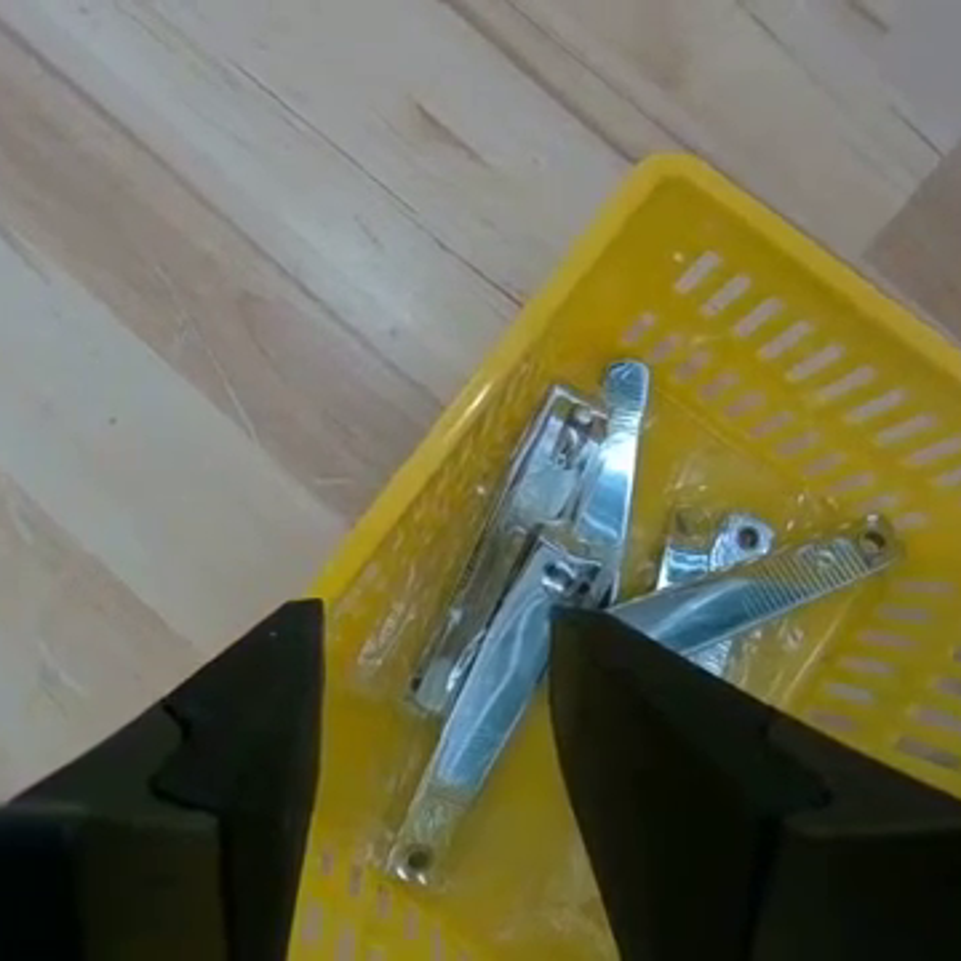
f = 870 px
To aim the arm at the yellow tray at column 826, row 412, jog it 3 inches right and 0 inches up.
